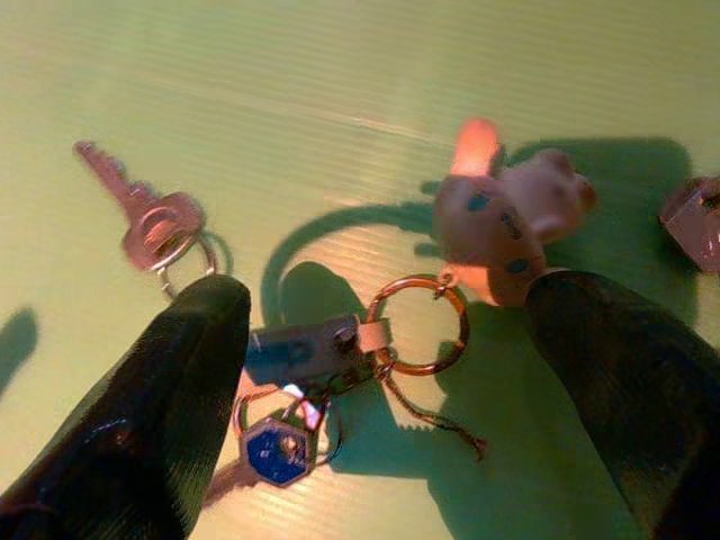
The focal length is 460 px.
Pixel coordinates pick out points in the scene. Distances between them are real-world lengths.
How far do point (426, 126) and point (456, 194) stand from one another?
1.09 inches

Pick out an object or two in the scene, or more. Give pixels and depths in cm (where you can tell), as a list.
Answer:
- blue-headed key [279, 451]: 12.1 cm
- copper-coloured ring [420, 325]
- pale pink toy-like charm [500, 219]: 10.5 cm

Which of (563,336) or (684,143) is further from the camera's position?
(684,143)

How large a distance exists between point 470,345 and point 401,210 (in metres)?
0.041

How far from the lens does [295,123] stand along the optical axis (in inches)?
5.29

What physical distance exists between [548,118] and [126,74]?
130 millimetres

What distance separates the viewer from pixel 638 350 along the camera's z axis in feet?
0.226

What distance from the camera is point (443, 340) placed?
0.121 metres

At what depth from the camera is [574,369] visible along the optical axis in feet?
0.281

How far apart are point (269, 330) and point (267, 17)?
0.097m

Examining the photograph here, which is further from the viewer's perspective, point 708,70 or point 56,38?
point 56,38

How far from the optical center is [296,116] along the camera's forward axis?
0.135m

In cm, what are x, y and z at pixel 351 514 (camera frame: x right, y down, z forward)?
(-0.2, 6.4, 11.8)

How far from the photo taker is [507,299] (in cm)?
11.0

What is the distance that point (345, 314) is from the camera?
126mm

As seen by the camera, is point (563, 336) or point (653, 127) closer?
point (563, 336)

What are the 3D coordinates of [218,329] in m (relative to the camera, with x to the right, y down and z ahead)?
(-0.024, 0.010, 0.077)

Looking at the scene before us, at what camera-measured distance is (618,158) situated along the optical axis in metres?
0.119
